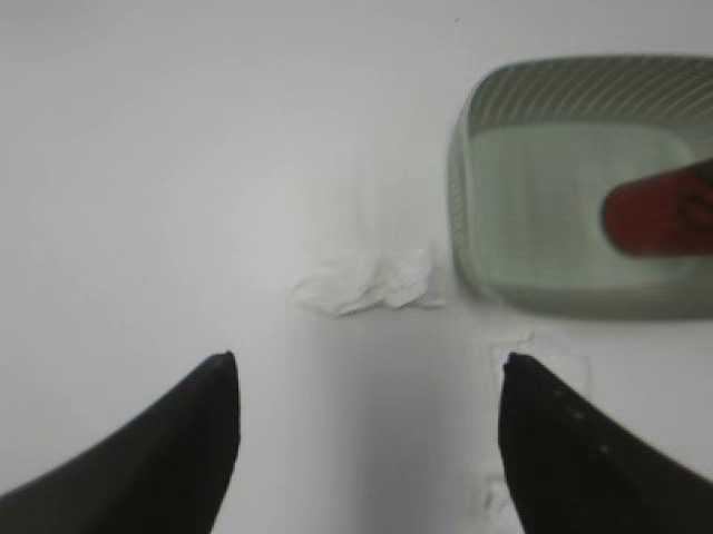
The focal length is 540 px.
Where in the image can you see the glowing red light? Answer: No glowing red light in view, so I can't say.
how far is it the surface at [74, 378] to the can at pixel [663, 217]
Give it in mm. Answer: Just about 391 millimeters.
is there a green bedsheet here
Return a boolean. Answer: False
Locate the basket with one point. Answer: [468, 221]
